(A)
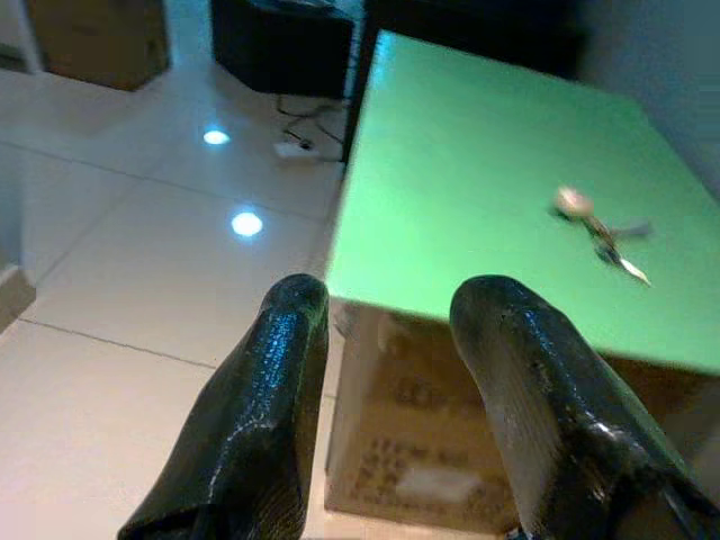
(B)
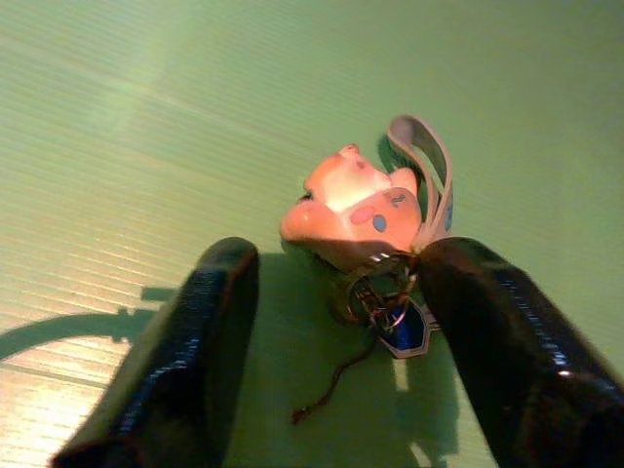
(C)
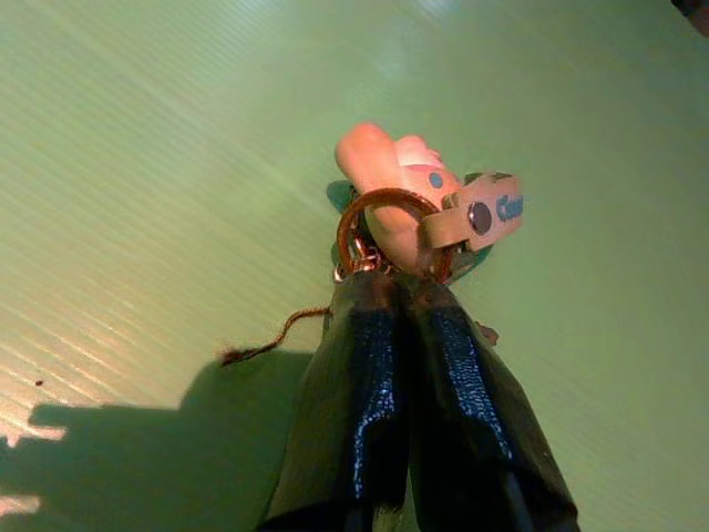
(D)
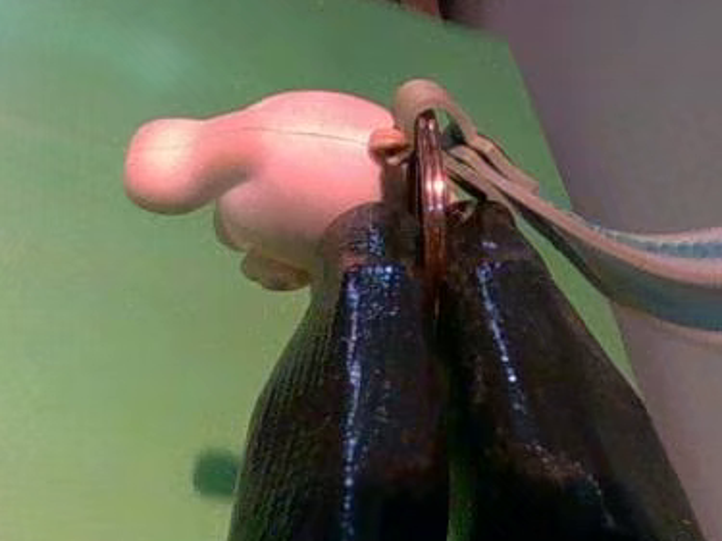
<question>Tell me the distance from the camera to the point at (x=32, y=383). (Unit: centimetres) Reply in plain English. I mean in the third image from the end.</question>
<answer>About 9.0cm from the camera.</answer>
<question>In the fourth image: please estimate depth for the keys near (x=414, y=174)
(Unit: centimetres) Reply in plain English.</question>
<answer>The keys near (x=414, y=174) sit about 10.1cm away.</answer>
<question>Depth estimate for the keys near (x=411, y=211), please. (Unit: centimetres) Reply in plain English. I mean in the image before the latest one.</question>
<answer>The keys near (x=411, y=211) sit about 11.2cm away.</answer>
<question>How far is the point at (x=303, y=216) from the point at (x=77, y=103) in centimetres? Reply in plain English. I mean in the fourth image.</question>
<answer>~25.5cm</answer>
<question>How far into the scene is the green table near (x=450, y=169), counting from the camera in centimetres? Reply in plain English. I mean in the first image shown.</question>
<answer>Looks like 46.8cm.</answer>
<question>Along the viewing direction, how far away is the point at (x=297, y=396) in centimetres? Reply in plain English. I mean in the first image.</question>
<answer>That's 6.4cm.</answer>
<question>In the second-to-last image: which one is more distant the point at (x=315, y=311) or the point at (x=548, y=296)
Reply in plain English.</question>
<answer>The point at (x=548, y=296) lies farther out.</answer>
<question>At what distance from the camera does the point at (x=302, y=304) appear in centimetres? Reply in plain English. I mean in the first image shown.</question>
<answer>Approximately 8.1cm.</answer>
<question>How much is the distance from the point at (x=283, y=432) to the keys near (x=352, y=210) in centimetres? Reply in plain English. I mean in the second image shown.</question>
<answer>6.1cm or so.</answer>
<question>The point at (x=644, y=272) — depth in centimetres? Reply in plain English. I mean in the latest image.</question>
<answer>About 9.0cm.</answer>
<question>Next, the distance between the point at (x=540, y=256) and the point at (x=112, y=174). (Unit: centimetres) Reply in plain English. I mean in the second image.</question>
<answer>Best guess: 14.8cm.</answer>
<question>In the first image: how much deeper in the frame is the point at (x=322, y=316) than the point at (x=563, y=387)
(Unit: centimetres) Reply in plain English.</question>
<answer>The point at (x=322, y=316) is 2.7cm farther back.</answer>
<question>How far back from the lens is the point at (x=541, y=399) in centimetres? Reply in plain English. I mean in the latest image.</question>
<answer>Close to 6.4cm.</answer>
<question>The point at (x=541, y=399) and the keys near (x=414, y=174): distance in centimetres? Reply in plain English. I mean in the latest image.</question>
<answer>About 4.5cm, straight-line.</answer>
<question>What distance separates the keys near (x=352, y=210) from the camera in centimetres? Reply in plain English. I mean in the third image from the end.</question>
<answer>About 11.2cm.</answer>
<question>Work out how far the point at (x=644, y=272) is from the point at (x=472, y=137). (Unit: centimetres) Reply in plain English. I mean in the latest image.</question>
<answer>My estimate is 2.8cm.</answer>
